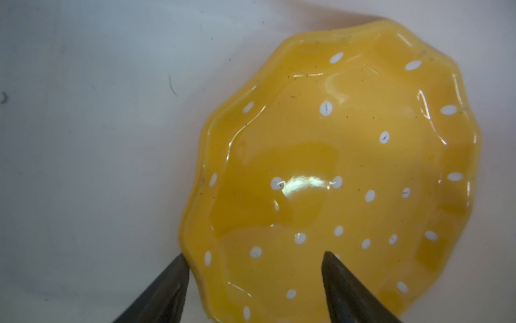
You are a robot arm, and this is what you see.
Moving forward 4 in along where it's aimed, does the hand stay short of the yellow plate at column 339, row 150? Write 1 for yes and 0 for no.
0

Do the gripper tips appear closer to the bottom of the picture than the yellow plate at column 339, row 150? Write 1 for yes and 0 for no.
1

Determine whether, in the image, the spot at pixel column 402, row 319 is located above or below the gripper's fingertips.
below

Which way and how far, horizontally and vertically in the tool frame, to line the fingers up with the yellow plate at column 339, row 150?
5.3 cm to the right, then 4.1 cm up

